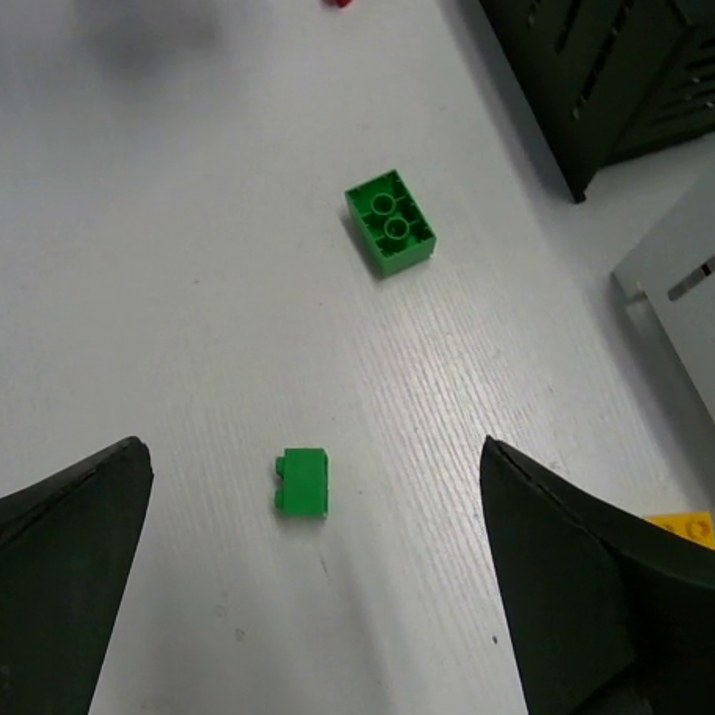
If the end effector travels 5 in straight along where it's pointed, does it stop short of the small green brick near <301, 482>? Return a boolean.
false

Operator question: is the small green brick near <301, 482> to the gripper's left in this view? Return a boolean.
true

